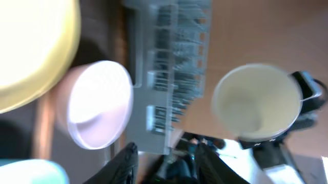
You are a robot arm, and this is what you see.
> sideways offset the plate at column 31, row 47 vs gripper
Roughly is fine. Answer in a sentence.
With respect to the gripper tips, the lateral displacement of the plate at column 31, row 47 is 14 cm left.
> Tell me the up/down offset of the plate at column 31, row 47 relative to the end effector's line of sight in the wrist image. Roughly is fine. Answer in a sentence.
The up/down move of the end effector in its own frame that lines it up with the plate at column 31, row 47 is 4 cm up.
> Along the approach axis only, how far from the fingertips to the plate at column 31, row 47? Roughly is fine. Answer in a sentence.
Moving straight along its axis, the tool tip reaches the level of the plate at column 31, row 47 after 10 cm.
